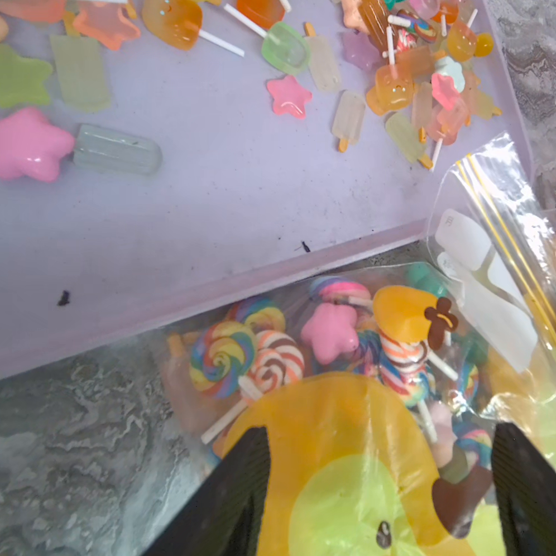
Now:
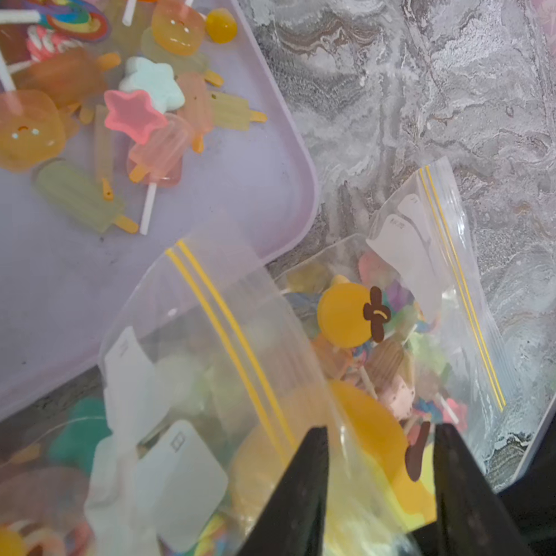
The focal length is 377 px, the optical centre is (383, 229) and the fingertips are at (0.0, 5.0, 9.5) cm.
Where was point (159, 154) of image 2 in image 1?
[452, 120]
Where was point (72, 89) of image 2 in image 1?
[417, 69]
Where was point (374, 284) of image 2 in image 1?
out of view
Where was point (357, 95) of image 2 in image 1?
[552, 110]
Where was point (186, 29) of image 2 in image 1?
[469, 43]
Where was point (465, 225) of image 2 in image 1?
out of view
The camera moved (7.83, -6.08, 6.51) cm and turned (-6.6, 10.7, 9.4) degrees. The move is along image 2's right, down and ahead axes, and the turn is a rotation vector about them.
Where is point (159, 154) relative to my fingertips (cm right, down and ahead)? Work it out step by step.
Same point in image 1: (452, 120)
Lens distortion: small
Without the rotation = (452, 120) rotated by (6.6, -10.7, -9.4) degrees = (360, 68)
Shift in x = 360 - 159 = 201 px
Pixels from centre = 360 - 383 = -23 px
Depth = (focal length * move right - pixels from centre * move ahead) / shift = (377 * 7.83 - (-23) * 6.51) / 201 = (2951.91 - (-149.73)) / 201 = 3101.64 / 201 = 15.4 cm
Right of the camera: about -9.1 cm
Down from the camera: about -2.9 cm
Offset = (right, down, depth) - fingertips = (-9.1, -2.9, 15.4) - (0.0, 5.0, 9.5) = (-9.1, -7.9, 5.9) cm
Between the fingers? no
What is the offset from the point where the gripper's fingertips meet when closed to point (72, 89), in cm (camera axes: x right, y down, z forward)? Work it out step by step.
Same point in image 1: (417, 69)
Lens distortion: small
Without the rotation = (417, 69) rotated by (6.6, -10.7, -9.4) degrees = (314, 16)
Shift in x = 314 - 72 = 242 px
Pixels from centre = 314 - 383 = -69 px
Depth = (focal length * move right - pixels from centre * move ahead) / shift = (377 * 7.83 - (-69) * 6.51) / 242 = (2951.91 - (-449.19)) / 242 = 3401.1 / 242 = 14.1 cm
Right of the camera: about -11.7 cm
Down from the camera: about -4.9 cm
Offset = (right, down, depth) - fingertips = (-11.7, -4.9, 14.1) - (0.0, 5.0, 9.5) = (-11.7, -9.9, 4.6) cm
Between the fingers? no
